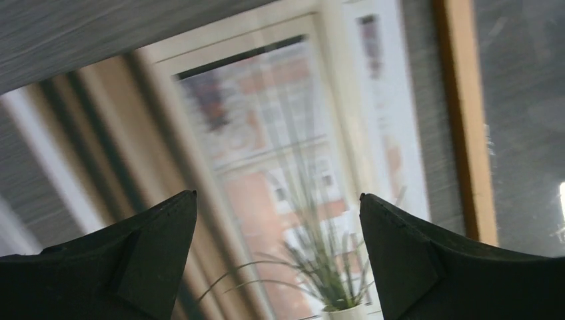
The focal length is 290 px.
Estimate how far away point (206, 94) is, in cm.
21.5
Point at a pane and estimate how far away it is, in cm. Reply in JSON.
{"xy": [256, 106], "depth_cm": 21.8}
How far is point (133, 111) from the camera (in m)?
0.219
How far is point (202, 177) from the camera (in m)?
0.238
